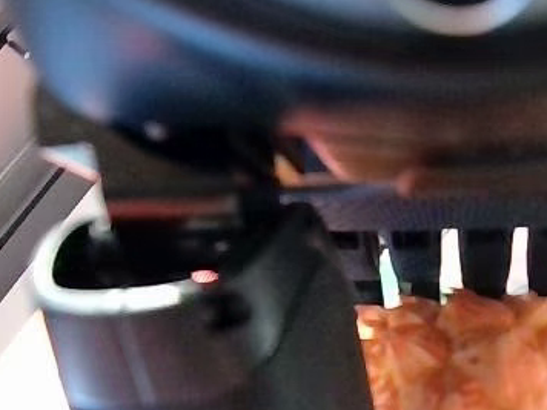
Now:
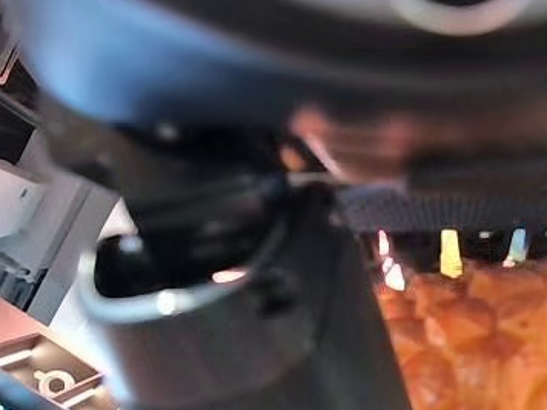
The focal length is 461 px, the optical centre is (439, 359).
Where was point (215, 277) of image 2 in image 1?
moved
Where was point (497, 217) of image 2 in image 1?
on the gripper
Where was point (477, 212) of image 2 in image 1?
on the gripper
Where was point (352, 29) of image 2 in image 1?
on the gripper
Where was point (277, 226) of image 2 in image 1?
on the gripper
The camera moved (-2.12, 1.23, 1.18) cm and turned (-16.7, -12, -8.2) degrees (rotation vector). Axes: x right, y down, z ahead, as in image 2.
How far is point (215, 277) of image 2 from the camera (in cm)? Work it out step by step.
Match in image 1: it moved, so can't triangulate
Estimated depth ≈ 5.5 cm
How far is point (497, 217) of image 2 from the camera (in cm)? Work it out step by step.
Match in image 1: it moves with the camera, so can't triangulate
Estimated depth ≈ 7.3 cm
